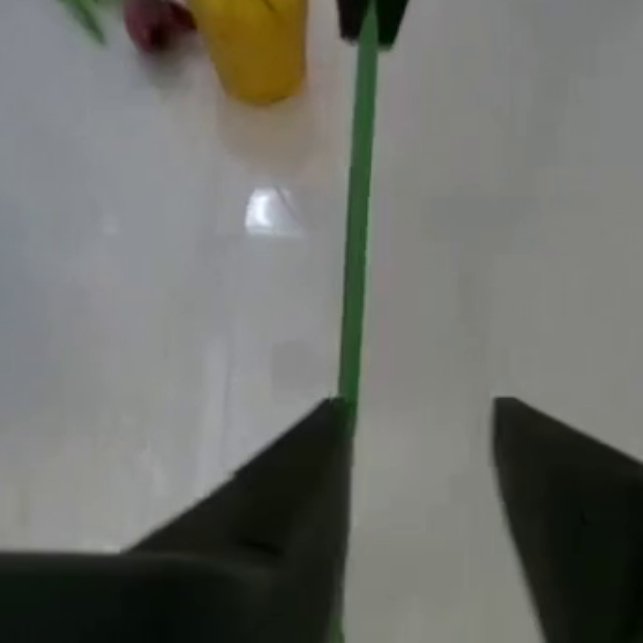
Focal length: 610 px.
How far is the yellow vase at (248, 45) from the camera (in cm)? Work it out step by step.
Physical size ~ 5.9 cm
Opposite edges: (207, 45), (304, 45)
Size in pixels = 304 - 207 = 97 px
Distance = focal length * physical size / size in pixels = 610 * 5.9 / 97 = 37.1 cm
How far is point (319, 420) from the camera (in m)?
0.094
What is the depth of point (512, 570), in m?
0.316
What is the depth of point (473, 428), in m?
0.341
